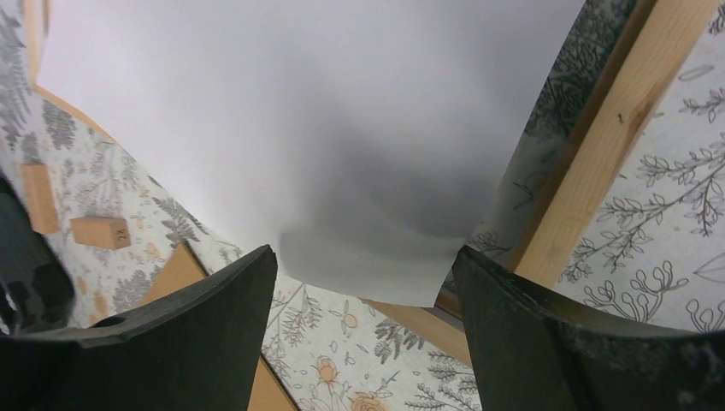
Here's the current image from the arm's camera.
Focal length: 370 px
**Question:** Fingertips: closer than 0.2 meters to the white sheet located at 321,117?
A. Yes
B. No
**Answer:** A.

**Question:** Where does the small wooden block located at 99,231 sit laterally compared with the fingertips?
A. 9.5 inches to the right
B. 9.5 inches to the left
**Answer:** B.

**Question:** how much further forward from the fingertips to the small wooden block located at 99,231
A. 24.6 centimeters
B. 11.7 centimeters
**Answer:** B.

